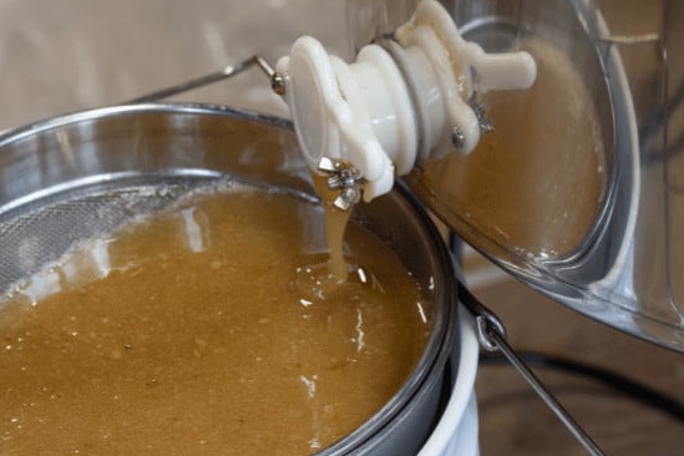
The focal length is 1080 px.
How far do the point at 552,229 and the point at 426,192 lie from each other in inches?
4.2

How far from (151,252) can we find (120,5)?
0.78 meters

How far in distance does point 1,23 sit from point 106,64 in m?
0.16

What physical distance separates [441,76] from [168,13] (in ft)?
3.10

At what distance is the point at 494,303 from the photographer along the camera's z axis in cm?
123

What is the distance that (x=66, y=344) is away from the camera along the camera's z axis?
693 millimetres

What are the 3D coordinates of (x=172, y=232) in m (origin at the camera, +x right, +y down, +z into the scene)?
(-0.13, 0.00, 0.80)

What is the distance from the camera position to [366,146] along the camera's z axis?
1.89 feet

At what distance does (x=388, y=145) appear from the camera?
62 centimetres

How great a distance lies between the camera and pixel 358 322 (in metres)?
0.71

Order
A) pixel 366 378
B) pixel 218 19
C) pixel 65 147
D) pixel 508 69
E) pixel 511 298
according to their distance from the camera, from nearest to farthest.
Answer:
pixel 508 69
pixel 366 378
pixel 65 147
pixel 511 298
pixel 218 19

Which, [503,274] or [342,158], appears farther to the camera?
[503,274]

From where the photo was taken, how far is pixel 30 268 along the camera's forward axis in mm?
770

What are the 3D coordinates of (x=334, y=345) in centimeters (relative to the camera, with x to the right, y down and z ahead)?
(0, 7, 68)

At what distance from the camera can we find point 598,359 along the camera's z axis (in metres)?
1.16

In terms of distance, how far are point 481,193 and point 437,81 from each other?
0.22 feet

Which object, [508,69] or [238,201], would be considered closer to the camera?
[508,69]

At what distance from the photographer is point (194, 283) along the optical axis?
2.43 ft

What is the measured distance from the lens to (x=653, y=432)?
3.51 ft

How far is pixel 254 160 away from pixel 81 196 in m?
0.14

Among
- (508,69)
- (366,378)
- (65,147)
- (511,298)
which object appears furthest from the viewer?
(511,298)

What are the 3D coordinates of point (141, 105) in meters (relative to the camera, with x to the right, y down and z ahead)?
(-0.15, -0.09, 0.81)

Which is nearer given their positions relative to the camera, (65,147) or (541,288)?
(541,288)
